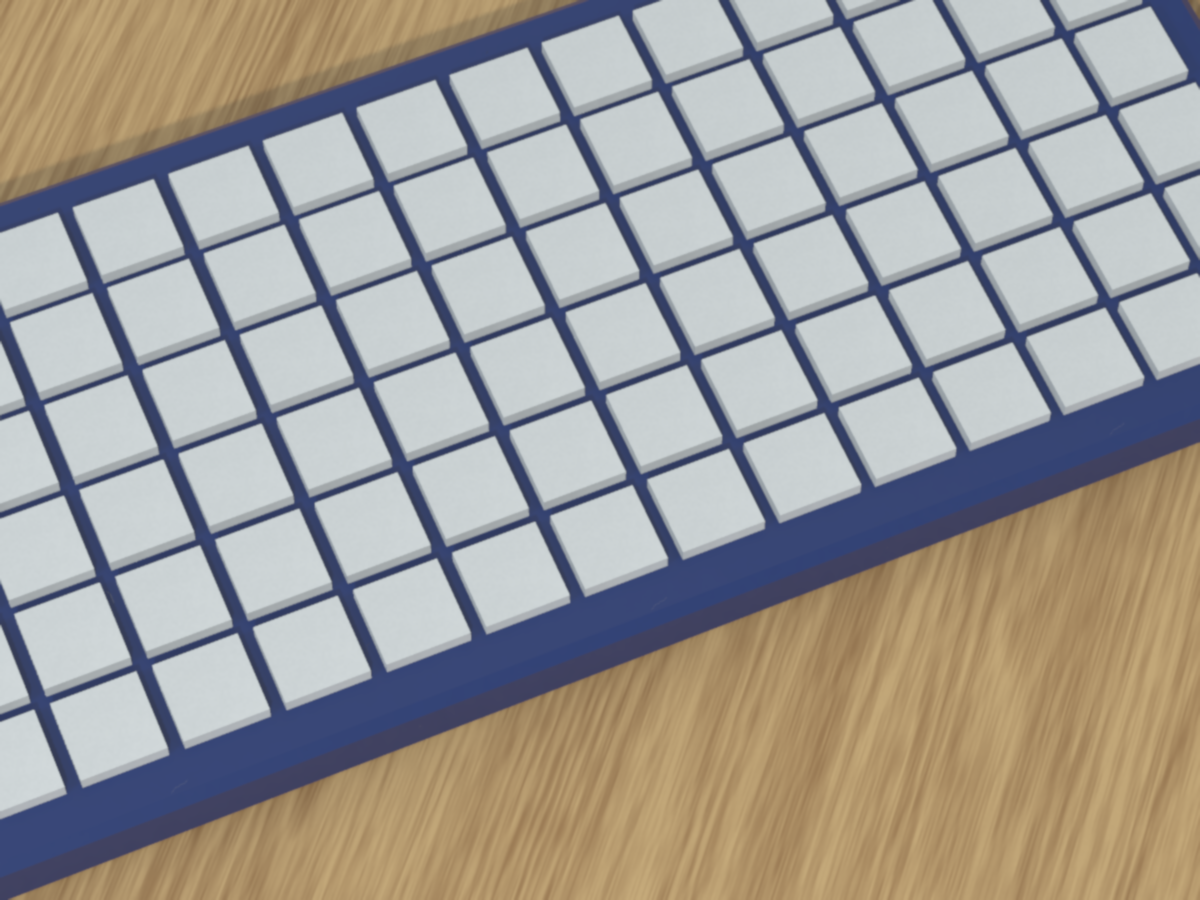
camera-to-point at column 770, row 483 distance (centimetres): 74.6
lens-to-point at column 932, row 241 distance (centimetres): 77.1
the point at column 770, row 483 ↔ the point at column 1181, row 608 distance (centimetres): 7.9
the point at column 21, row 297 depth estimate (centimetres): 76.4
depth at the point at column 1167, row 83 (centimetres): 79.0
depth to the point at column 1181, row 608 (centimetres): 75.3
